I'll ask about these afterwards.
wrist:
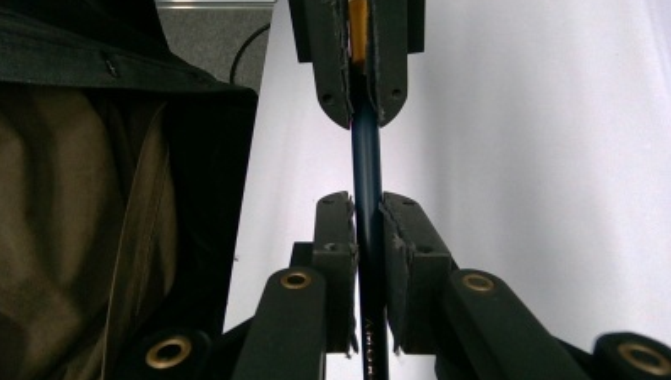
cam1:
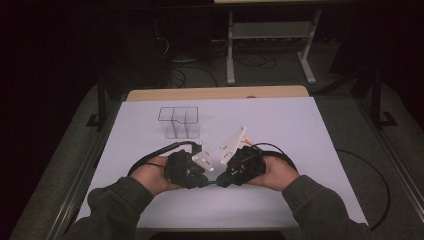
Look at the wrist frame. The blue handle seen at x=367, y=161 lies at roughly 9.1 centimetres from the camera.
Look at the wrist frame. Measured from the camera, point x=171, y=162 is 35.6 centimetres away.
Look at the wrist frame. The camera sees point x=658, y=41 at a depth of 24.9 centimetres.
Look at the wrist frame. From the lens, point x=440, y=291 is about 7.2 centimetres away.
